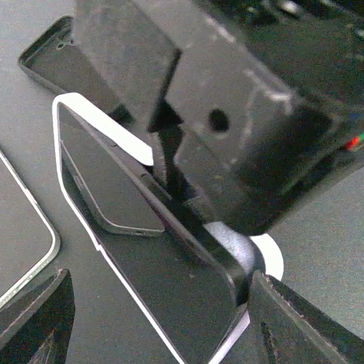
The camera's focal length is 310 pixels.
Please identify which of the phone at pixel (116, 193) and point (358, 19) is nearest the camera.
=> Point (358, 19)
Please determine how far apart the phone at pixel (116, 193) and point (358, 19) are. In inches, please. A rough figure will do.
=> 4 inches
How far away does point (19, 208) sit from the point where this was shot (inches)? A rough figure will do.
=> 8 inches
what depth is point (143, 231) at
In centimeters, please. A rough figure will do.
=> 13 centimeters
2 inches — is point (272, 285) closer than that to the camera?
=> No
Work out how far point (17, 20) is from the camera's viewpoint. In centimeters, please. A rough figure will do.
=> 35 centimeters
